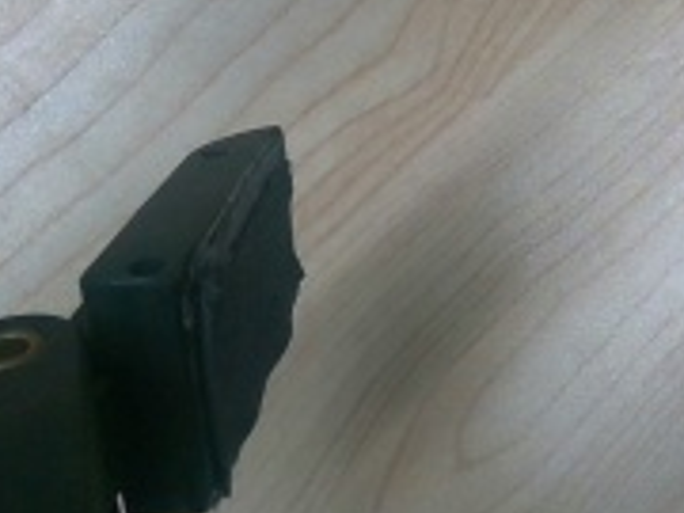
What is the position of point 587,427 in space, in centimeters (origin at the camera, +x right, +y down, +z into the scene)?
(4.6, 3.2, 15.2)

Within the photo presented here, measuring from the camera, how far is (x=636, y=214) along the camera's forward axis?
153 mm

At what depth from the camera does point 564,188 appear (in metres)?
0.15

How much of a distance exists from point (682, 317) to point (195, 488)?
0.342 feet

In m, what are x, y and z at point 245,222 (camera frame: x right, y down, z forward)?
(-0.010, -0.004, 0.091)

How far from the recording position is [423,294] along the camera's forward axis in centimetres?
15.3

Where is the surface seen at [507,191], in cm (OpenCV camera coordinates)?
(3.1, -1.2, 15.3)

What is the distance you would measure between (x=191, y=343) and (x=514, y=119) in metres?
0.09

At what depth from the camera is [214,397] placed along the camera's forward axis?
0.275ft

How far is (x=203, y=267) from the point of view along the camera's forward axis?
81 mm

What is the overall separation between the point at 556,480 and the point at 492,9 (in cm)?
9.0

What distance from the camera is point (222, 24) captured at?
0.15 metres

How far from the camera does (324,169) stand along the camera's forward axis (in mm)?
154

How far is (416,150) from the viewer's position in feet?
0.51

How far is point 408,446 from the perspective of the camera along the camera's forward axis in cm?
15.3

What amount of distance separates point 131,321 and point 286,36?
3.53 inches
